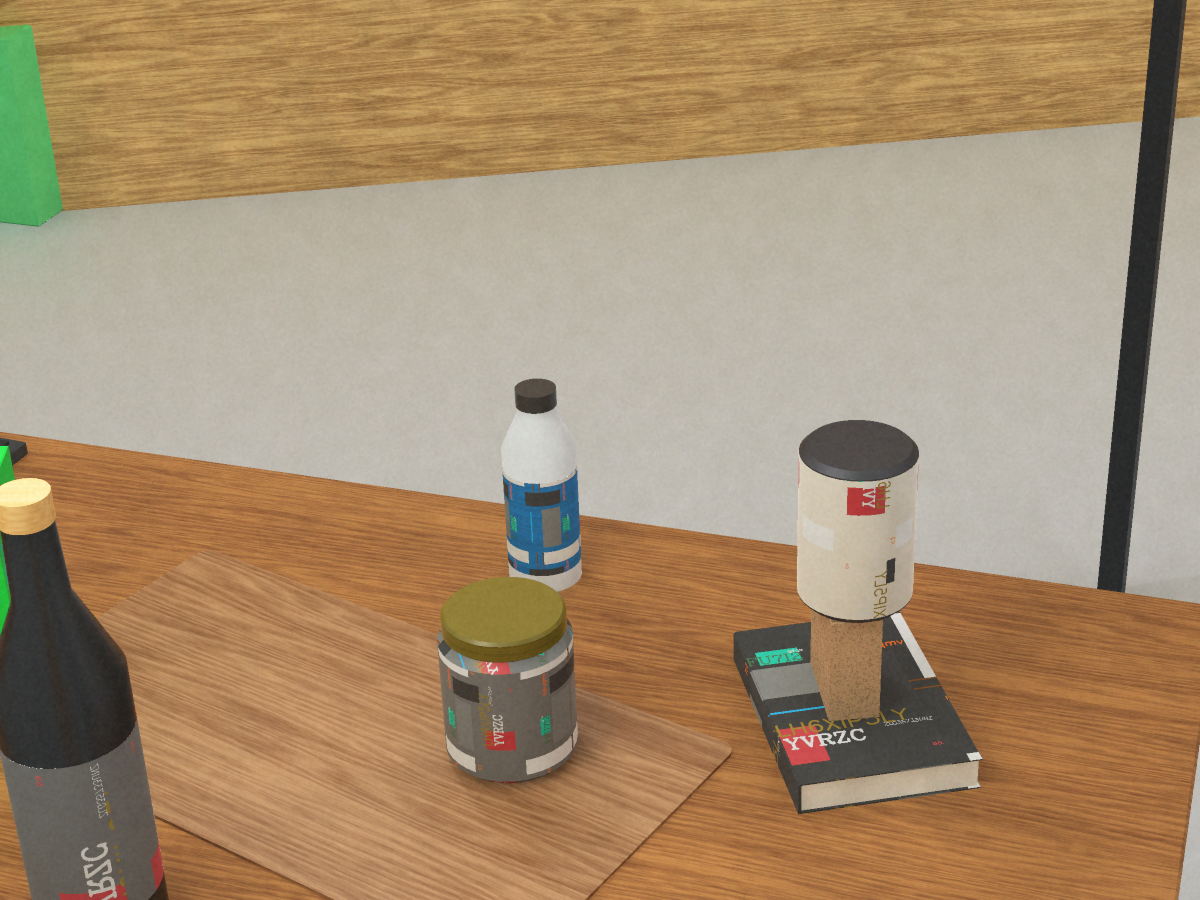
### The spot at pixel (437, 21) is how far from the camera?
a: 28.5ft
b: 2.7ft
c: 13.1ft
d: 6.0ft
c: 13.1ft

### how much further is the spot at pixel (919, 573) than the can at (856, 520) from the cam
a: 0.4ft
b: 0.9ft
c: 0.6ft
d: 1.3ft
b: 0.9ft

### Compute the depth of the spot at pixel (825, 640) in camera coordinates.
a: 2.1ft
b: 4.4ft
c: 3.0ft
b: 4.4ft

### For this image, determine the depth of the jar at (507, 679).
a: 2.0ft
b: 8.9ft
c: 4.2ft
d: 0.9ft
c: 4.2ft

